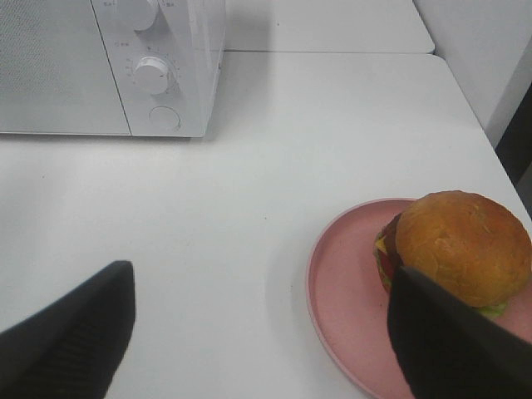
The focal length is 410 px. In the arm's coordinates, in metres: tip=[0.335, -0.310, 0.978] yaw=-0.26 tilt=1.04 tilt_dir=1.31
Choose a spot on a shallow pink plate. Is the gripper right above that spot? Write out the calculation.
Shallow pink plate: pixel (333, 290)
Going straight down, the gripper lands: below the picture
Offset right in the picture ≈ 0.067 m
Offset up in the picture ≈ 0.106 m
Picture right, in the arm's axes = (cos(yaw), sin(yaw)) = (cos(-0.26), sin(-0.26)) = (0.966, -0.257)
Picture up, in the arm's axes = (-sin(yaw), cos(yaw)) = (0.257, 0.966)
Move = offset right * picture right + offset up * picture up = 0.067 * (0.966, -0.257) + 0.106 * (0.257, 0.966) = (0.092, 0.085) m
Target = tip + move = (0.335, -0.310) + (0.092, 0.085) = (0.427, -0.225) m
Length of the move = sqrt(0.092^2 + 0.085^2) = 0.125 m
Lined up (within 0.02 m)? 0.125 >= 0.02, so no
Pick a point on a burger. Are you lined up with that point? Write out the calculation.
Burger: pixel (461, 244)
Going straight down, the gripper lands: below the picture
Offset right in the picture ≈ 0.147 m
Offset up in the picture ≈ 0.103 m
Picture right, in the arm's axes = (cos(yaw), sin(yaw)) = (cos(-0.26), sin(-0.26)) = (0.966, -0.257)
Picture up, in the arm's axes = (-sin(yaw), cos(yaw)) = (0.257, 0.966)
Move = offset right * picture right + offset up * picture up = 0.147 * (0.966, -0.257) + 0.103 * (0.257, 0.966) = (0.168, 0.062) m
Target = tip + move = (0.335, -0.310) + (0.168, 0.062) = (0.503, -0.248) m
Length of the move = sqrt(0.168^2 + 0.062^2) = 0.179 m
Lined up (within 0.02 m)? 0.179 >= 0.02, so no
